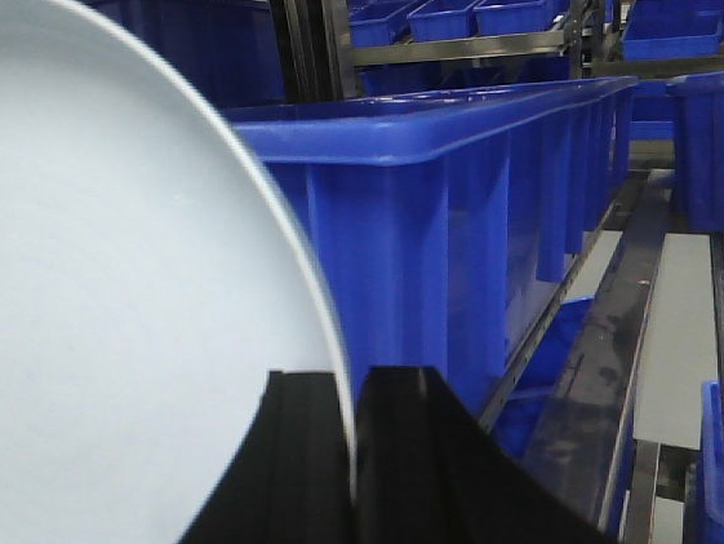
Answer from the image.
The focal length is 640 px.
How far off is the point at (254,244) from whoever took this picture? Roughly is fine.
I'd estimate 13 cm.
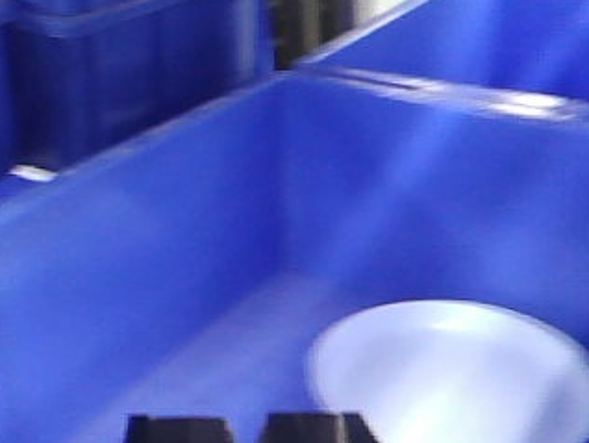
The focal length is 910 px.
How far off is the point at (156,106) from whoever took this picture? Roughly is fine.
I'd estimate 94 cm.
